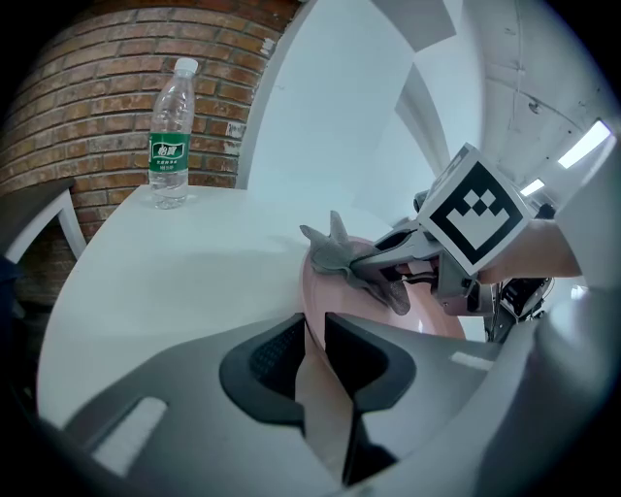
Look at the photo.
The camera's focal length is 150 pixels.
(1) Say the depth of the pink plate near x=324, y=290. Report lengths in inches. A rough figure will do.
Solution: 6 inches
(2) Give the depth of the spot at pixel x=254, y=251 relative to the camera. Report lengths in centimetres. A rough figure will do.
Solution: 19 centimetres
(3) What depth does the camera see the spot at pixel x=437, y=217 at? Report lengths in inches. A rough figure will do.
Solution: 3 inches
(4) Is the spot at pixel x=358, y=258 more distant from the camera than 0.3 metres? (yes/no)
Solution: no
